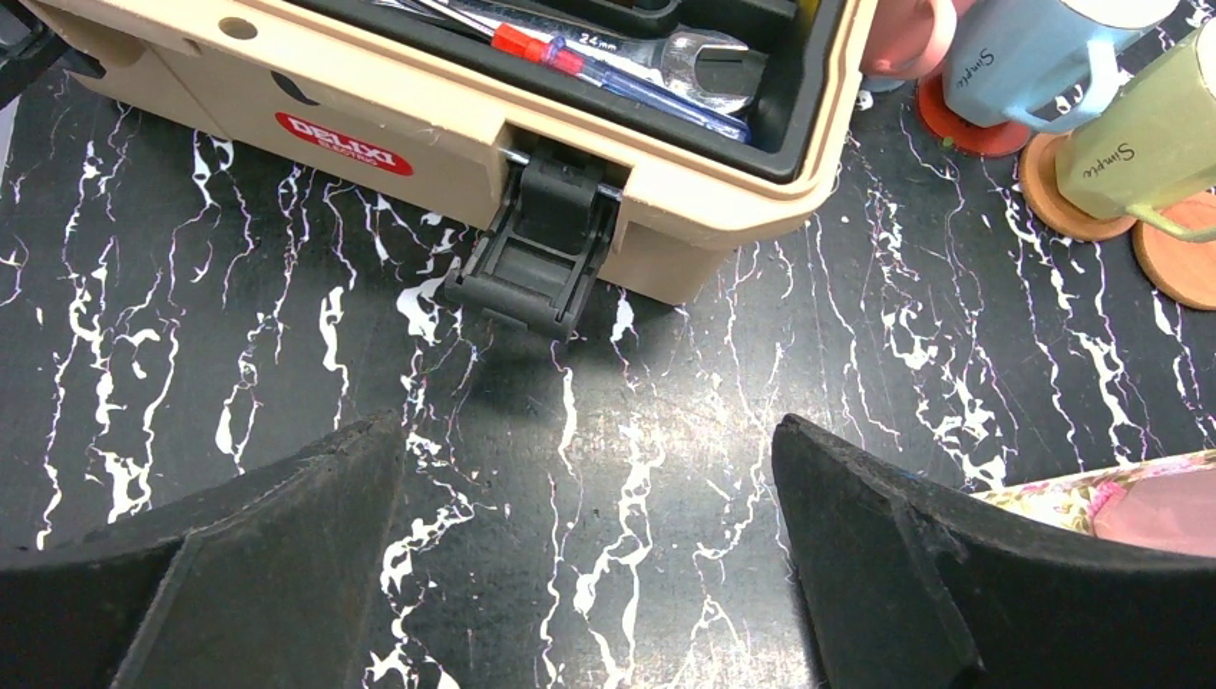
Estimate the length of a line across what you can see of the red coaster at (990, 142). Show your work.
True size: about 8.0 cm
Opposite edges: (916, 93), (1014, 151)
Apparent size = sqrt((1014 - 916)^2 + (151 - 93)^2) = 114 px
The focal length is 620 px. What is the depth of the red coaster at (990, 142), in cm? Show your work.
Distance from the camera = focal length * true size / apparent size = 620 * 8.0 / 114 = 43.5 cm
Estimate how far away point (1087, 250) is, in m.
0.427
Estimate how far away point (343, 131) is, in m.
0.312
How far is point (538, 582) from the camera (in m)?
0.347
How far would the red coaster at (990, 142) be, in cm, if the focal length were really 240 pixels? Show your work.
Distance from the camera = focal length * true size / apparent size = 240 * 8.0 / 114 = 16.8 cm
